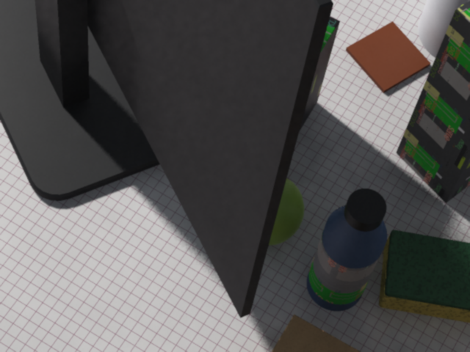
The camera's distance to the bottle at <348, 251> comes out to 937 mm.
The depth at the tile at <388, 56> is 1156 mm.
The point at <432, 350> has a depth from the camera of 1021 mm.
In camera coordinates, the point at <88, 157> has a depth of 1068 mm.
